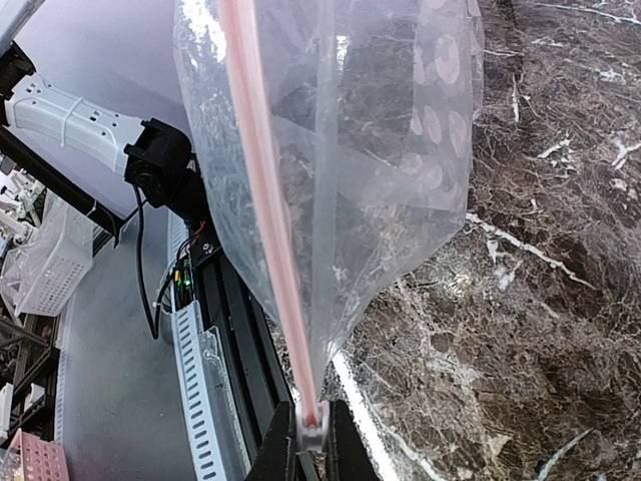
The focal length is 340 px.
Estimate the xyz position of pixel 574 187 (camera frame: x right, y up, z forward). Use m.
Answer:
(0.218, 0.044, 0.225)

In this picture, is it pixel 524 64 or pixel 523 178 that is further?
pixel 524 64

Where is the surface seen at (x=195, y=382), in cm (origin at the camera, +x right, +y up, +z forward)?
(-12.1, -14.8, 32.7)

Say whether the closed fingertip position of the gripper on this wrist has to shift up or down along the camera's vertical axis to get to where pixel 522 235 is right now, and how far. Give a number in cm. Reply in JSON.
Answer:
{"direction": "up", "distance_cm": 5.6}

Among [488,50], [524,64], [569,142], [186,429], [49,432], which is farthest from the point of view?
[49,432]

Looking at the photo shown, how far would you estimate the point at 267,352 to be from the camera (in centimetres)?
30.2

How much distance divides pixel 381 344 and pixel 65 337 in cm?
65.2

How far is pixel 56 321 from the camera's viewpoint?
2.082 feet

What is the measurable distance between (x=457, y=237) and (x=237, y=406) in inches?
9.60

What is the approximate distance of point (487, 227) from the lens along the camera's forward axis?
254 mm

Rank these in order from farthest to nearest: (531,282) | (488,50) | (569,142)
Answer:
(488,50), (569,142), (531,282)

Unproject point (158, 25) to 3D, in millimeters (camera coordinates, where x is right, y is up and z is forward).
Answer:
(-255, 360, 457)

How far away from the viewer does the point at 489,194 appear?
269mm

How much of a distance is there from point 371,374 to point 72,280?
68.6cm

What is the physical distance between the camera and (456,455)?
0.18 meters

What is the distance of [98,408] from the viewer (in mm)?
393

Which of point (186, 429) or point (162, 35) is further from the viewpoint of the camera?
point (162, 35)

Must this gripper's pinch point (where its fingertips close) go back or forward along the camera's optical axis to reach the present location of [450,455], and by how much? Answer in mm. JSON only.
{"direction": "forward", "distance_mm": 89}

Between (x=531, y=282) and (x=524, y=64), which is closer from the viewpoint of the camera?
(x=531, y=282)

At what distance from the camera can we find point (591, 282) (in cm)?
18.6

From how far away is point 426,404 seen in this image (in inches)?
8.29

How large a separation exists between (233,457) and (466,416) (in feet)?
0.65

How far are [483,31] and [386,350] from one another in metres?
0.46

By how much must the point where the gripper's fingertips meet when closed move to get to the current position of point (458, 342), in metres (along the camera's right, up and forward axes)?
(0.104, -0.020, 0.129)

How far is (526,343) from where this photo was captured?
0.638ft

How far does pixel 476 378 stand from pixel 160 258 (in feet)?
1.50

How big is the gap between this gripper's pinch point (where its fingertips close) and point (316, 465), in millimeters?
174
